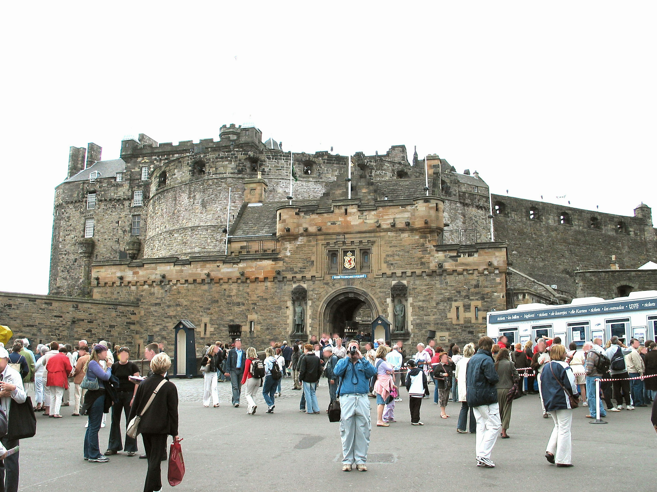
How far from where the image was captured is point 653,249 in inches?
1969

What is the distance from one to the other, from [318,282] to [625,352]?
13.6 metres

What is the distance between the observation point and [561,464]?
7328 millimetres

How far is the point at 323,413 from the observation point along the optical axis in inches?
499

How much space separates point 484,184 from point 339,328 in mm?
24070

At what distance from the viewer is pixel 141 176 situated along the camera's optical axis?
51.3 m

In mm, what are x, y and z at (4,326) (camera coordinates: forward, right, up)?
(7938, -3995, -994)

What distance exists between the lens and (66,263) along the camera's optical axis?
51.5 meters

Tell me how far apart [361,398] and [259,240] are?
73.2 feet

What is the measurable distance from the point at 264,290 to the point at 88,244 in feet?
95.0

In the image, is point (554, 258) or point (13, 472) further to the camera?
point (554, 258)

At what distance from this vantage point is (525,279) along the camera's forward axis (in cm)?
3653

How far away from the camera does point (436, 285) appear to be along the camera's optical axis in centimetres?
2458

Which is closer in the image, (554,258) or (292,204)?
(292,204)

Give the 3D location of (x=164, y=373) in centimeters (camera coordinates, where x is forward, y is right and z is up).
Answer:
(633, -161, -125)

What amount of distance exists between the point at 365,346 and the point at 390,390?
5143 millimetres

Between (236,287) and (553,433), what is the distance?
20030 millimetres

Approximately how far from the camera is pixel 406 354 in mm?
23891

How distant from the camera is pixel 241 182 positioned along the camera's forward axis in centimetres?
4016

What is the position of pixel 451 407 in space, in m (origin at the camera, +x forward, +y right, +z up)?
(13.62, 2.61, -3.41)

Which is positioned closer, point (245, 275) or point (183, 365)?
point (183, 365)

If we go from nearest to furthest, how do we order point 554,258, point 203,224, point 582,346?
point 582,346 → point 203,224 → point 554,258

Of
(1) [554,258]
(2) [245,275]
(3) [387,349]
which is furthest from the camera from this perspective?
(1) [554,258]
